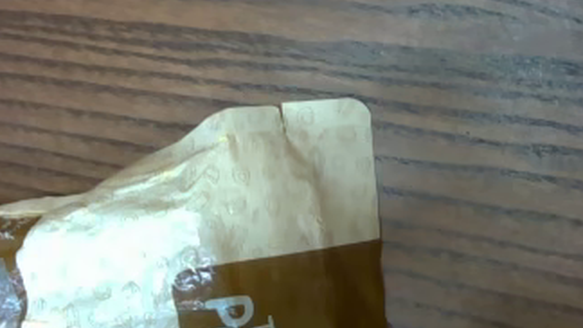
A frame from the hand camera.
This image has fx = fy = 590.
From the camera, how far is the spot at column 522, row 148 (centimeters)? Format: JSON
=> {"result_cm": 17}
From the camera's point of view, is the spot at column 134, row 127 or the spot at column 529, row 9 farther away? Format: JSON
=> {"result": "spot at column 134, row 127"}
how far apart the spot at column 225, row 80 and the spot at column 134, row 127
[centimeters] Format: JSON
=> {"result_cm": 4}
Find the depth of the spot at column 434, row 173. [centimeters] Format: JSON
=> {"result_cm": 18}
